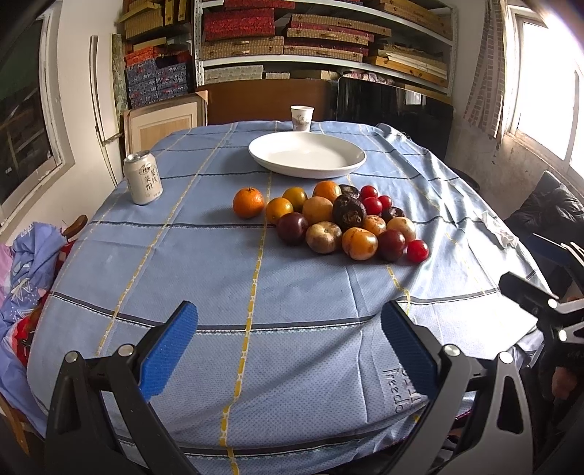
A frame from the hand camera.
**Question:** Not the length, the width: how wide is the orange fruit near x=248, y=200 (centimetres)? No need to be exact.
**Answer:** Looks like 5 centimetres.

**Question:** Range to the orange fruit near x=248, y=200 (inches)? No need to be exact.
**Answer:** 12 inches, roughly.

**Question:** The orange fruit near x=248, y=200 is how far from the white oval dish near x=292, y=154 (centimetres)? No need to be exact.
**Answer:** It comes to 26 centimetres.

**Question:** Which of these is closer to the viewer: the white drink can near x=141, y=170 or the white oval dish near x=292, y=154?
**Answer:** Closer: the white drink can

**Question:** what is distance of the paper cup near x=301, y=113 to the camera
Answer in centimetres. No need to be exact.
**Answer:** Estimated at 61 centimetres.

